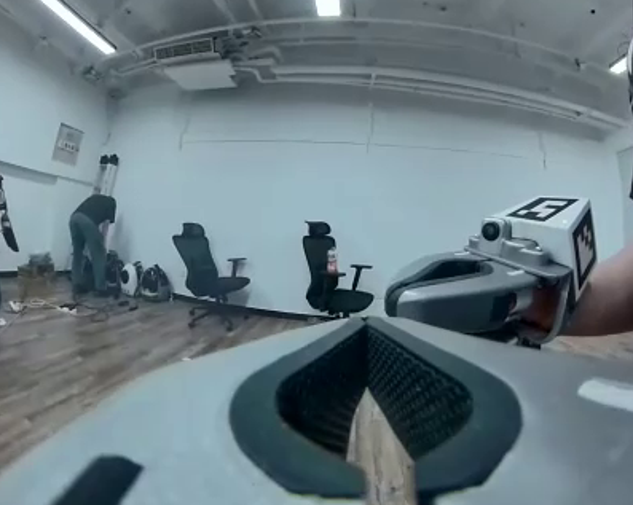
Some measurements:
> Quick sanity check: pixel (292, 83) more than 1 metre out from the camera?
Yes
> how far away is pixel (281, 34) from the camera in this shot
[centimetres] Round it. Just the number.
207
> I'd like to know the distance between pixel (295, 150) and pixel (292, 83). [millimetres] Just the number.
968
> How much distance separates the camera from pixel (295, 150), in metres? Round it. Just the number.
2.73
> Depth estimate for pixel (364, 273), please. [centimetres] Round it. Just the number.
271
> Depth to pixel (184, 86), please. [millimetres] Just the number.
2620
